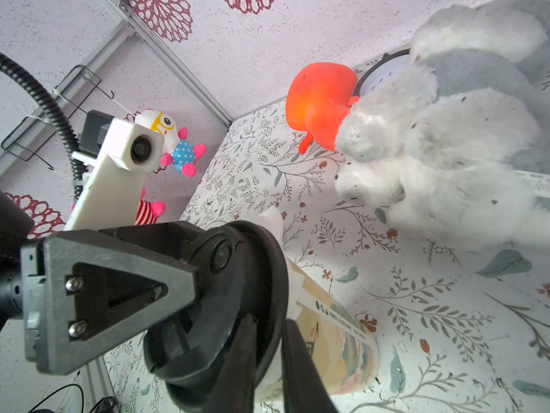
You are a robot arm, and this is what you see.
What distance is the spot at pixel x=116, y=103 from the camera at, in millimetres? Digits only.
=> 606
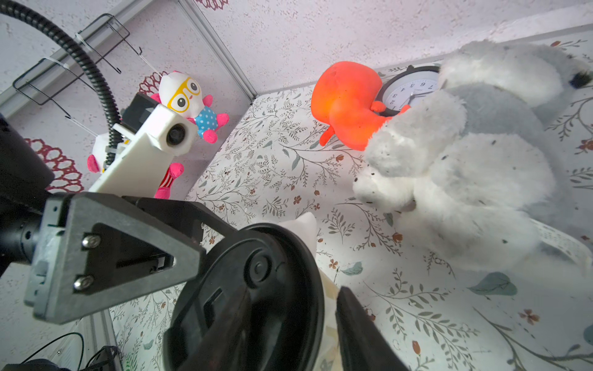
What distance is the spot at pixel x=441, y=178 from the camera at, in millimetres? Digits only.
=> 154
